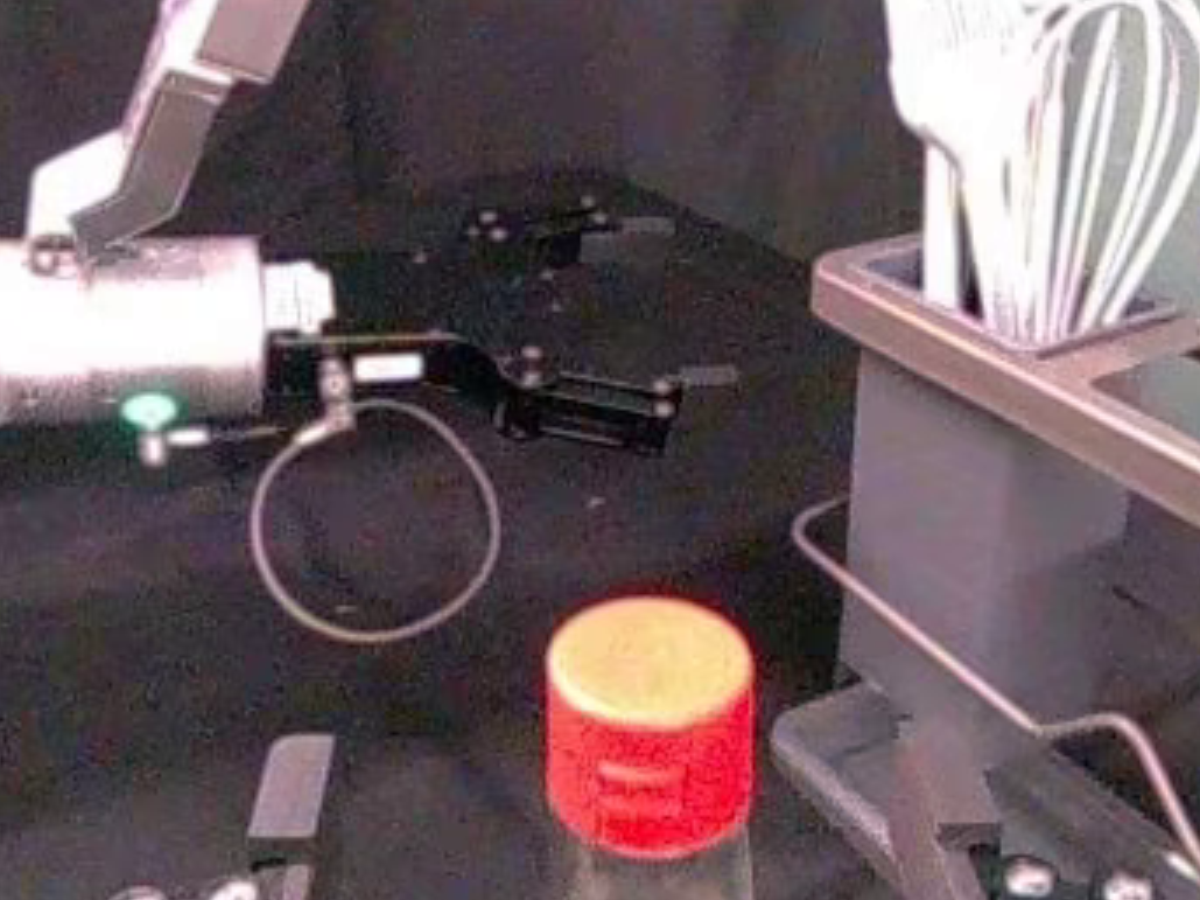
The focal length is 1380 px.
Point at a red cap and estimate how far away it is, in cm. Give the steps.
Position in the image: (652, 681)
Edges: (650, 600), (650, 856)
Apparent size = 856 − 600 = 256 px
Actual size ≈ 3.5 cm
Distance = focal length × actual size ÷ apparent size = 1380 × 3.5 ÷ 256 = 18.9 cm
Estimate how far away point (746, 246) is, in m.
0.817
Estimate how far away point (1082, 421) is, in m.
0.280
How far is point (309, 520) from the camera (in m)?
0.543
